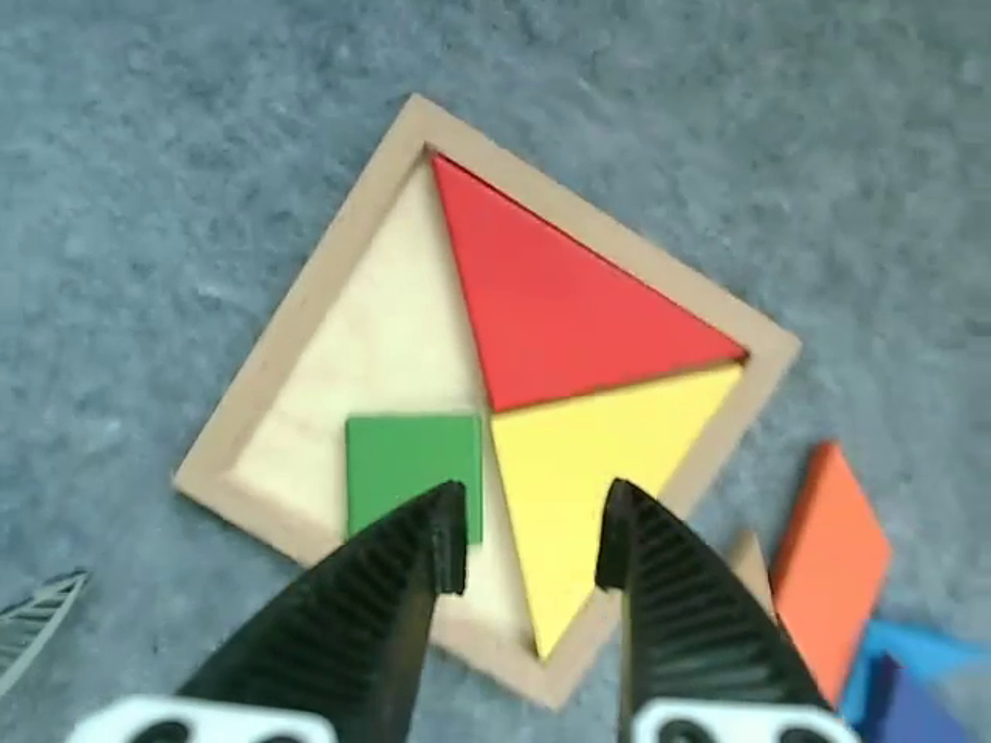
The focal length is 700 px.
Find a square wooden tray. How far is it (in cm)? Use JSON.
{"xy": [364, 349], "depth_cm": 19.1}
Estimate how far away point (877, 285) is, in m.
0.196
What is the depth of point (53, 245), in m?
0.189
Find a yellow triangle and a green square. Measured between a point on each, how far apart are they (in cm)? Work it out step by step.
Yellow triangle: at (596, 449), depth ≈ 18.7 cm
Green square: at (406, 466), depth ≈ 18.5 cm
Difference across the image ≈ 5.1 cm
Depth difference = 18.7 - 18.5 = 0.2 cm
Distance = √(difference across the image² + depth difference²) = √(5.1² + 0.2²) = 5.1 cm
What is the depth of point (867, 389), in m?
0.198
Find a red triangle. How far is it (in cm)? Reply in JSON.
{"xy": [565, 310], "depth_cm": 18.4}
